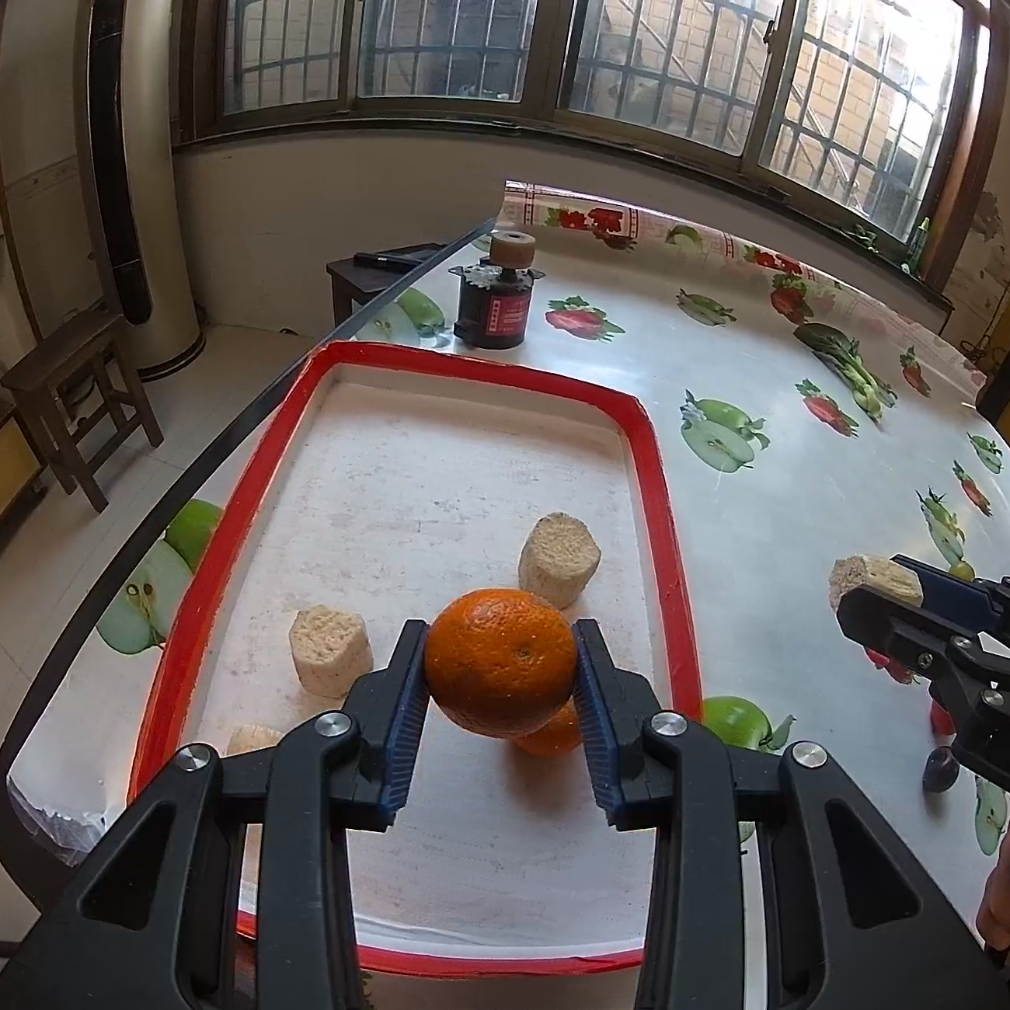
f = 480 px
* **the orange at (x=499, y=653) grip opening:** 34 mm
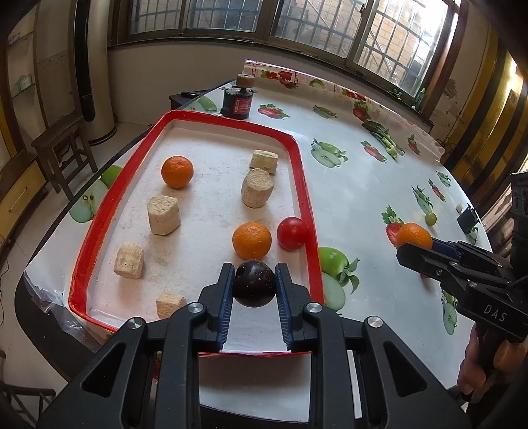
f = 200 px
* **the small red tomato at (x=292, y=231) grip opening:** 32 mm
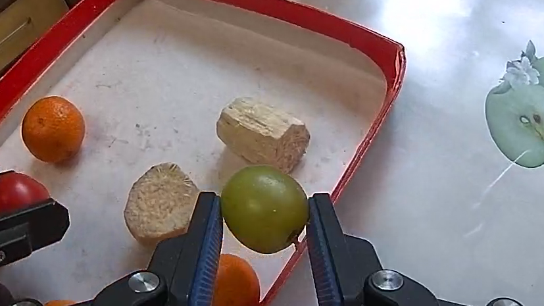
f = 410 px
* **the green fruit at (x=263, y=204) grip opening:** 26 mm
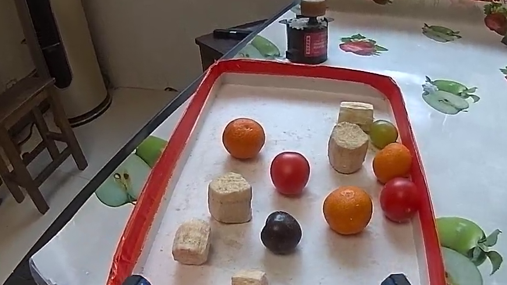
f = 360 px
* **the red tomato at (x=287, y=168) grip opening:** 30 mm
